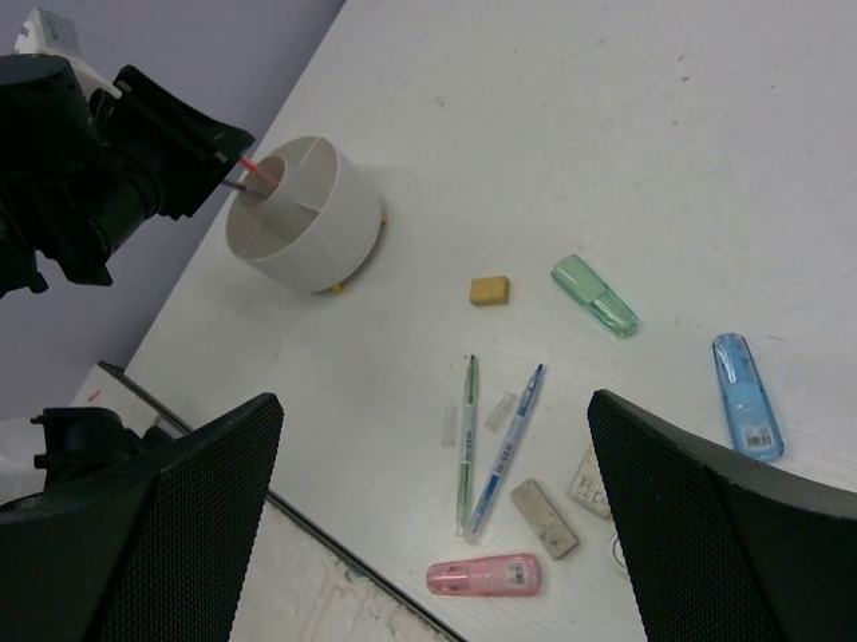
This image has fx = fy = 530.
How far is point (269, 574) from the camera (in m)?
0.459
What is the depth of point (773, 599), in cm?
6.8
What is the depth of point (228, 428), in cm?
11.3
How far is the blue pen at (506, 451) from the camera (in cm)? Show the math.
Physical size ≈ 14.4 cm
Opposite edges: (470, 540), (543, 365)
Size in pixels = √((543 − 470)² + (540 − 365)²) = 190 px
Depth = focal length × physical size / size in pixels = 530 × 14.4 / 190 = 40.2 cm
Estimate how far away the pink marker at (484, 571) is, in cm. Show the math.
Physical size ≈ 2.4 cm
Opposite edges: (484, 558), (484, 595)
Size in pixels = 595 − 558 = 37 px
Depth = focal length × physical size / size in pixels = 530 × 2.4 / 37 = 34.4 cm
